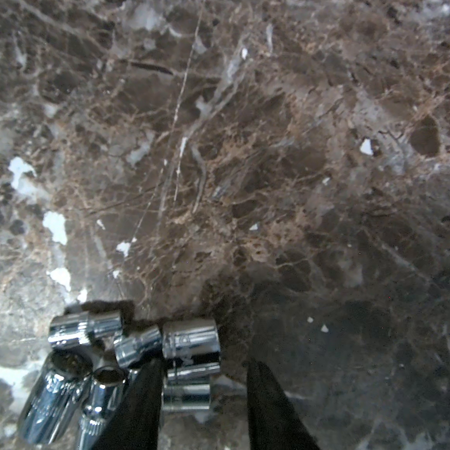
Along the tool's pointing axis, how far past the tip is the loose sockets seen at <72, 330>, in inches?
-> 0.3 inches
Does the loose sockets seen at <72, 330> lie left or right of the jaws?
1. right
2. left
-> 2
